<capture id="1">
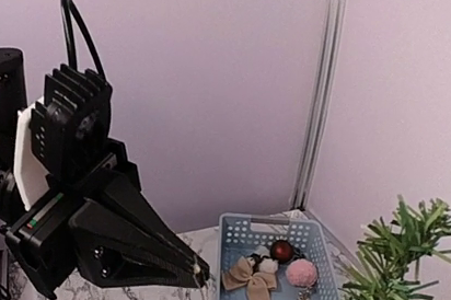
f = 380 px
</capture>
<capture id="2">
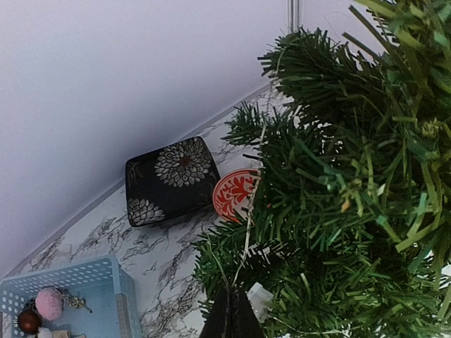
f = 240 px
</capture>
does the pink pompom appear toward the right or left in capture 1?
Right.
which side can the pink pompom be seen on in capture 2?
Left.
